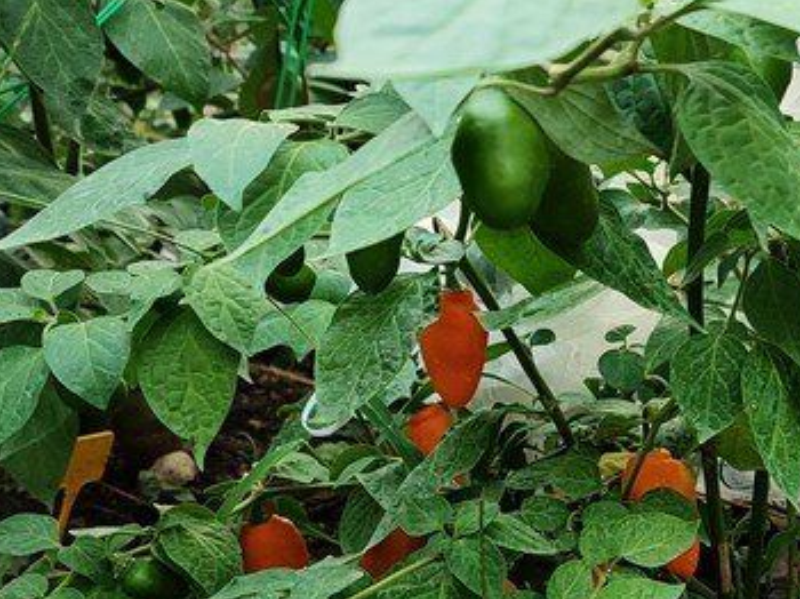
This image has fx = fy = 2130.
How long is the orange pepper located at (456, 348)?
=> 0.056 m
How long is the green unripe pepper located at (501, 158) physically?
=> 0.051 m
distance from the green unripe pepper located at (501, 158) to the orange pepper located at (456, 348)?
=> 0.266 m
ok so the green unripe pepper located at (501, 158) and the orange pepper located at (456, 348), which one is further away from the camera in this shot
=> The orange pepper
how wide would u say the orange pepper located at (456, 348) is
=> 0.031 m
